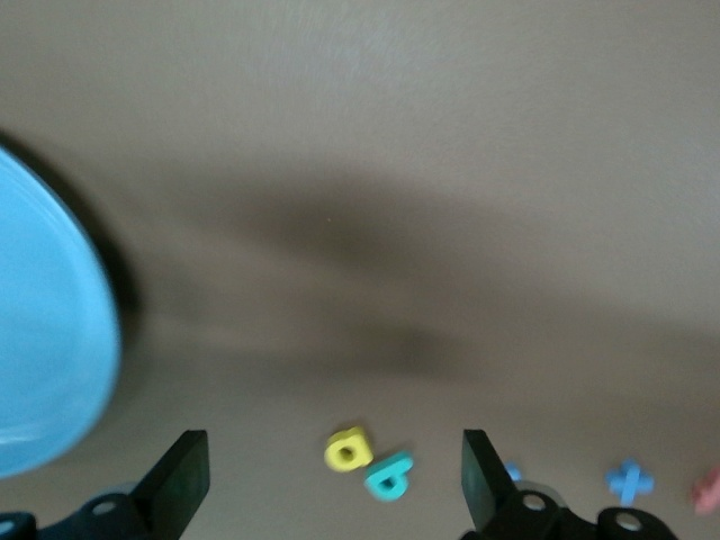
lateral delta fingertips to the blue plate located at column 59, row 312
Answer in cm. No need to be exact. It's 15 cm left.
In its own camera frame, must the tool tip rise or drop to point straight at the blue plate located at column 59, row 312? Head up to aim at the blue plate located at column 59, row 312.
Determine the axial distance between the fingertips and the blue plate located at column 59, row 312. Answer in cm. No need to be exact. About 6 cm along the axis.
